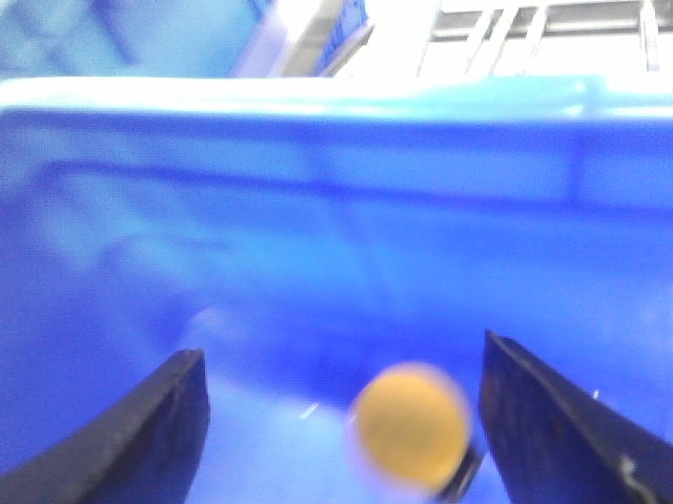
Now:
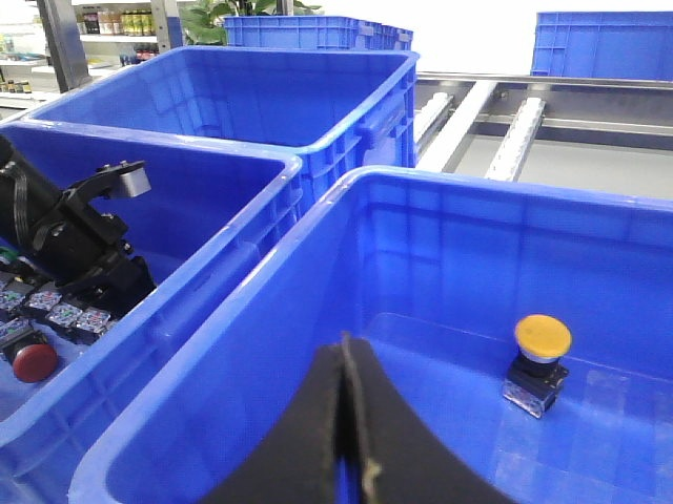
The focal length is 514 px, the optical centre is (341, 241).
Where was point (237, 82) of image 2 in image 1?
out of view
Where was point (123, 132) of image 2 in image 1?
out of view
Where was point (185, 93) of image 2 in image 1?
out of view
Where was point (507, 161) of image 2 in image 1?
out of view
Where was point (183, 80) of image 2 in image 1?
out of view
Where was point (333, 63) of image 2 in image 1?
out of view
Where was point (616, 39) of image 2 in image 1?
out of view
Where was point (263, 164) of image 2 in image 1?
out of view
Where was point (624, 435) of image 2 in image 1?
out of view
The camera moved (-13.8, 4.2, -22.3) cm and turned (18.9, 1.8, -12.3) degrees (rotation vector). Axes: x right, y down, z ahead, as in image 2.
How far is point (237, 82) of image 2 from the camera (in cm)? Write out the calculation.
In image 1: out of view, so can't triangulate
Depth by eye ≈ 80.5 cm
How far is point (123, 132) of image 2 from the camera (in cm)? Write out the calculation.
In image 1: out of view, so can't triangulate
Depth by eye ≈ 51.6 cm
